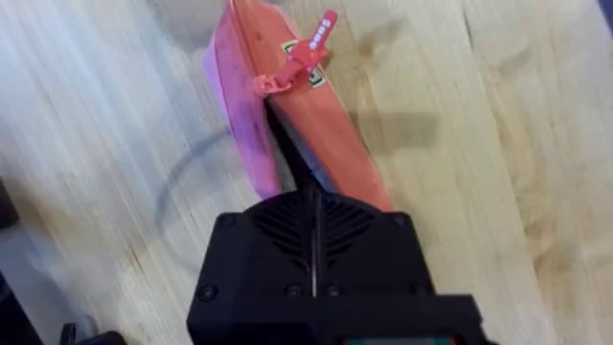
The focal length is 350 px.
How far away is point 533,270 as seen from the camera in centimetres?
33.2

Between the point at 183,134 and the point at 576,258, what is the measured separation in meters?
0.378

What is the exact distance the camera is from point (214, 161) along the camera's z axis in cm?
30.0

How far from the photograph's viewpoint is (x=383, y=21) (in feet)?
0.936

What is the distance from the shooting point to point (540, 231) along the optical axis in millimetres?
325

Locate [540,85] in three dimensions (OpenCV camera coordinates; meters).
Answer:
(0.198, -0.070, 0.301)

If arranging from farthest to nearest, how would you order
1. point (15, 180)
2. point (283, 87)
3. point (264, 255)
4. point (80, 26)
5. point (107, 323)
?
point (107, 323), point (15, 180), point (80, 26), point (283, 87), point (264, 255)

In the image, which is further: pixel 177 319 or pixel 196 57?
pixel 177 319

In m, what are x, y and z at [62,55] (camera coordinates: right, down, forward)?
(-0.198, -0.090, 0.280)

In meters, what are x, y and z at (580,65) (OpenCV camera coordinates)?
(0.231, -0.087, 0.299)

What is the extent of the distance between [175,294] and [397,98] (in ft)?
0.870

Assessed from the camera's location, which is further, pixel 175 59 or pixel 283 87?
pixel 175 59

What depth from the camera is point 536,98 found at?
30.2 centimetres

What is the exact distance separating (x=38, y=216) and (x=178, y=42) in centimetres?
19.4

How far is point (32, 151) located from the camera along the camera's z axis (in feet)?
0.961

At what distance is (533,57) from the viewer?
29.6 centimetres

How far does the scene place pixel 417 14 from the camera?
0.937 ft

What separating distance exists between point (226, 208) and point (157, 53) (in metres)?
0.140

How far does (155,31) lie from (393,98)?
201mm

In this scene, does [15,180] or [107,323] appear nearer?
[15,180]

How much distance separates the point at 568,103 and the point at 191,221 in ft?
1.134

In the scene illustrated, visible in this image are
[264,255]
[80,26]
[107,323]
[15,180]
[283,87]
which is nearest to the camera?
[264,255]

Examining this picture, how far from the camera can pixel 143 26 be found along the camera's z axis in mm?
278
